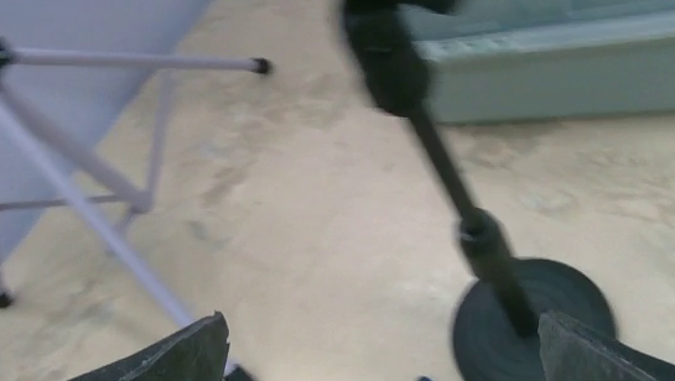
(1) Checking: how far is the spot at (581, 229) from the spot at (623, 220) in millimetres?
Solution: 30 millimetres
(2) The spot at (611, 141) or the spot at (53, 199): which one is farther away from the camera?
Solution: The spot at (53, 199), it's more distant.
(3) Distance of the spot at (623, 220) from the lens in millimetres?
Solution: Approximately 370 millimetres.
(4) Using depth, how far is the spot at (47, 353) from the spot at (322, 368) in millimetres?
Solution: They're about 325 millimetres apart.
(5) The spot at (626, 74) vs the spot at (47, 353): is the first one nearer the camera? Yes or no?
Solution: Yes
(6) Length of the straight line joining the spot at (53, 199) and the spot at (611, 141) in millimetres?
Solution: They're about 656 millimetres apart.
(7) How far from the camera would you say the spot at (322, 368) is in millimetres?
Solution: Roughly 417 millimetres from the viewpoint.
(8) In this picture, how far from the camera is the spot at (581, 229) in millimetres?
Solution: The camera is 382 millimetres from the spot at (581, 229).
